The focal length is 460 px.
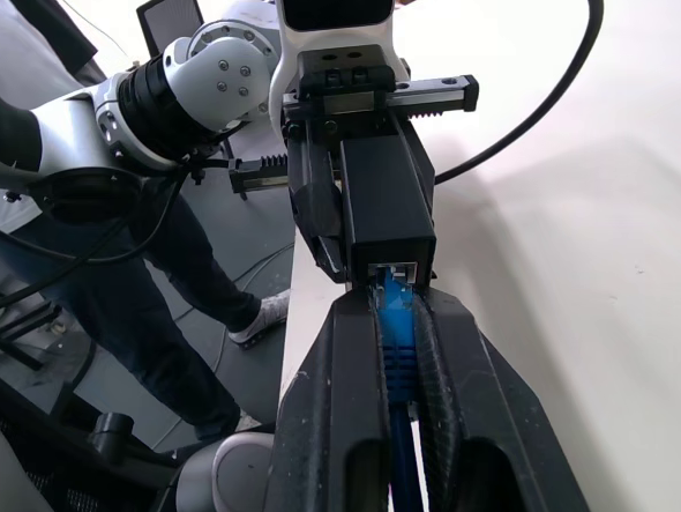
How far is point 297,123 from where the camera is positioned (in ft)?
0.52

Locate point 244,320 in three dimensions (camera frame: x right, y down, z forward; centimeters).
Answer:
(-22.5, 15.2, 106.5)

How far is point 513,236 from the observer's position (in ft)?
0.82

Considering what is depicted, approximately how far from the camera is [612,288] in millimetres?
204

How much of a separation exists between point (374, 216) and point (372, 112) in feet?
0.21

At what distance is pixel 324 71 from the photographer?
0.16 metres

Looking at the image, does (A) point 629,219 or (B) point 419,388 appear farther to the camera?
(A) point 629,219

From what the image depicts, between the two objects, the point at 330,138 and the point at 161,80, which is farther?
the point at 161,80

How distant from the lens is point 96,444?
410 millimetres

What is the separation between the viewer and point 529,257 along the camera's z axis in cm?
23.5

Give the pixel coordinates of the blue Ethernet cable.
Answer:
(394, 341)

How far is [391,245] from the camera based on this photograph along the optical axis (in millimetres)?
99

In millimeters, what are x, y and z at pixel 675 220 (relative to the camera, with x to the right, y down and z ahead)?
(160, -17, 213)

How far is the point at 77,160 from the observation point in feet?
0.90

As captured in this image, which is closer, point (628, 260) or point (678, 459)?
point (678, 459)

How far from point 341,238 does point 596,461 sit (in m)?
0.13

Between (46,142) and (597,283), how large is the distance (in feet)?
1.02

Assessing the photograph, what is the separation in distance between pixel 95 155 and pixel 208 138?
0.07 m
